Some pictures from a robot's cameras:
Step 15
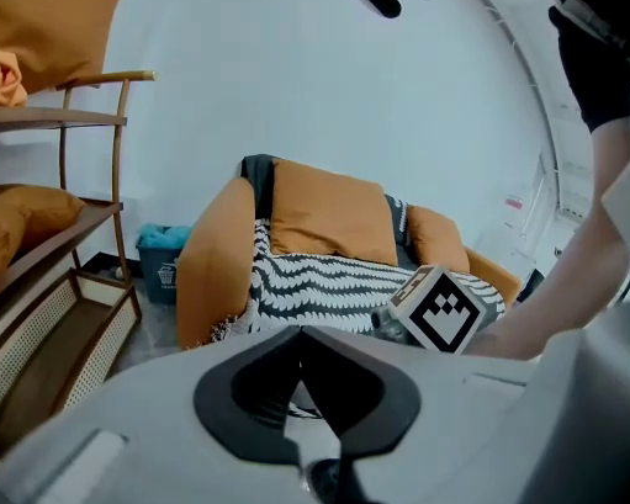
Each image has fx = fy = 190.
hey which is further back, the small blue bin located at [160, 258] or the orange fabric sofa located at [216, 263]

It's the small blue bin.

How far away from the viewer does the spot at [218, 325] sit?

Roughly 214 mm.

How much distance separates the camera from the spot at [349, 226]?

I'd say 650 mm.

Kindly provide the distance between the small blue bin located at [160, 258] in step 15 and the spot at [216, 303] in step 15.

About 567 mm apart.

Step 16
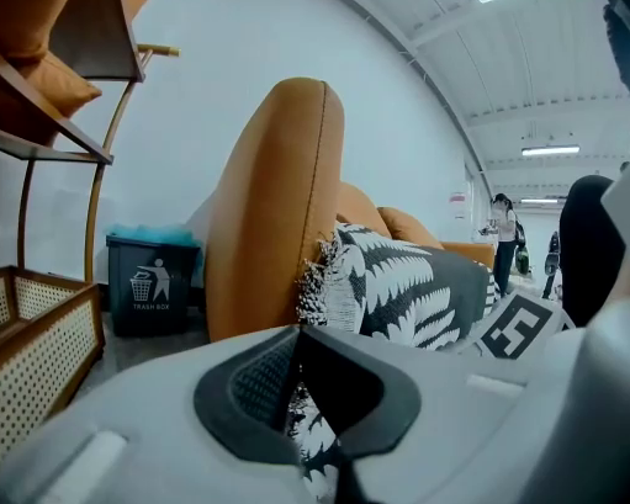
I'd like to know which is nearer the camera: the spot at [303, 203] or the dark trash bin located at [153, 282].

Closer: the spot at [303, 203]

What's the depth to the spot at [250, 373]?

Its depth is about 68 mm.

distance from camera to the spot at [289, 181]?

Maybe 142 mm.

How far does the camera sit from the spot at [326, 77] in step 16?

926 mm, roughly.

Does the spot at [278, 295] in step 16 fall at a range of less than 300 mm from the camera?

yes

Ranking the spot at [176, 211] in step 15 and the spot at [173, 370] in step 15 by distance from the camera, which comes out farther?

The spot at [176, 211] in step 15, it's more distant.

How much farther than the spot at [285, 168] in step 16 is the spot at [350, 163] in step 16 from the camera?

By about 943 mm.

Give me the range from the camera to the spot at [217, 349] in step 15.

That's 73 mm.

